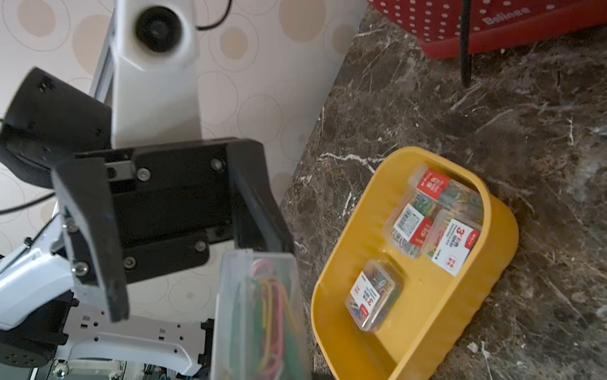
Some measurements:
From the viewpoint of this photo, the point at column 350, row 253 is 46 centimetres away.
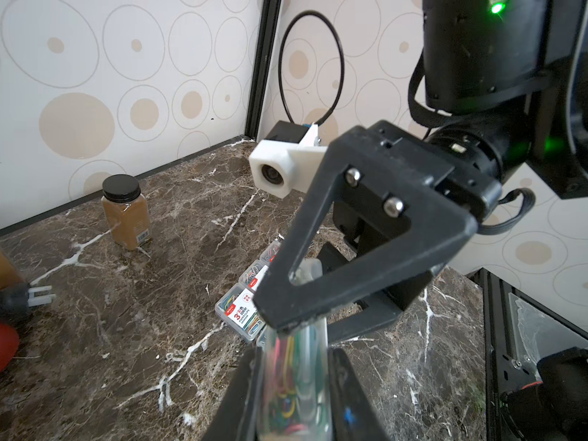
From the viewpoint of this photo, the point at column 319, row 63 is 60 centimetres away.
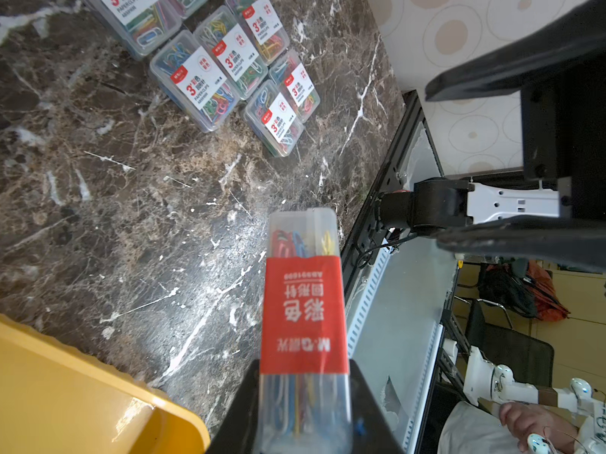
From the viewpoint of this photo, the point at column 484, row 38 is 49 centimetres away.
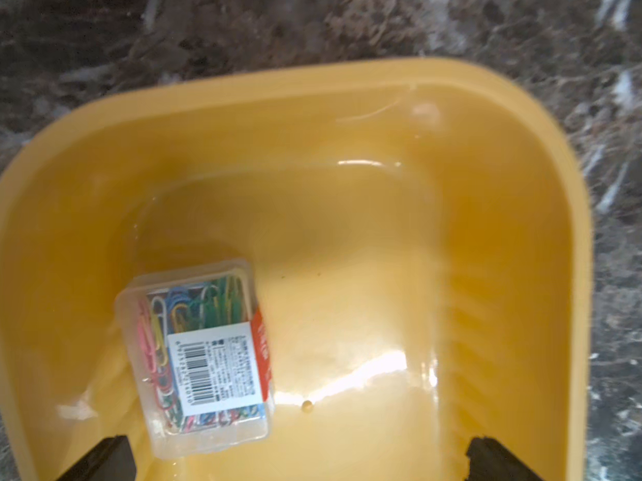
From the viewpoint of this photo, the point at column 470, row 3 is 15 centimetres away.
